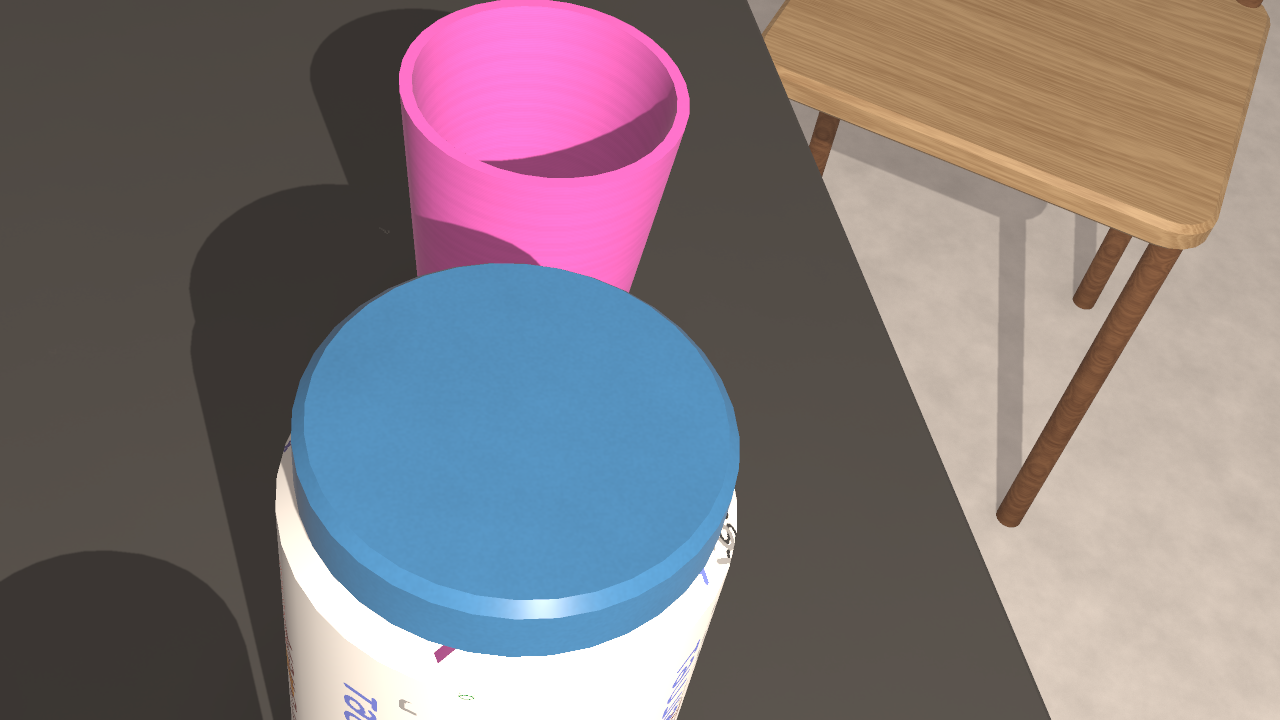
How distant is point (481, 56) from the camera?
0.371m

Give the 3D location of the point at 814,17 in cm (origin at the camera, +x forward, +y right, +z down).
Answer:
(138.4, 16.5, -32.3)

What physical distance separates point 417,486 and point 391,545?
1.1 cm

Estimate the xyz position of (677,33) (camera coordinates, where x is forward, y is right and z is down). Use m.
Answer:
(0.552, 0.014, -0.123)

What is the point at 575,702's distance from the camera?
0.751 ft

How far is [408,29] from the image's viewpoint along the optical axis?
0.530 metres

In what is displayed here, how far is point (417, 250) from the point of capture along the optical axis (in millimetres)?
372

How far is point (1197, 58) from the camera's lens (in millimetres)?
1430

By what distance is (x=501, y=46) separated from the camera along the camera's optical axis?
372mm

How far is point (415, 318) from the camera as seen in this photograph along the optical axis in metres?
0.244

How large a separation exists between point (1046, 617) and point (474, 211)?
1.321 metres

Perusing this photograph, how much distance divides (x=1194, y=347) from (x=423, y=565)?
1774mm

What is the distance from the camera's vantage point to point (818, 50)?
135.1 cm

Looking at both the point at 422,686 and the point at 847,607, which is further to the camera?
the point at 847,607

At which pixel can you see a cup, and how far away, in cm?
[539,122], 39.1 cm

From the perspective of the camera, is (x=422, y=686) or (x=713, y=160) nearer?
(x=422, y=686)

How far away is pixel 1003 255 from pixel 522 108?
1.588m

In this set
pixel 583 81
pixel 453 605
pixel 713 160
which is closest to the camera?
pixel 453 605
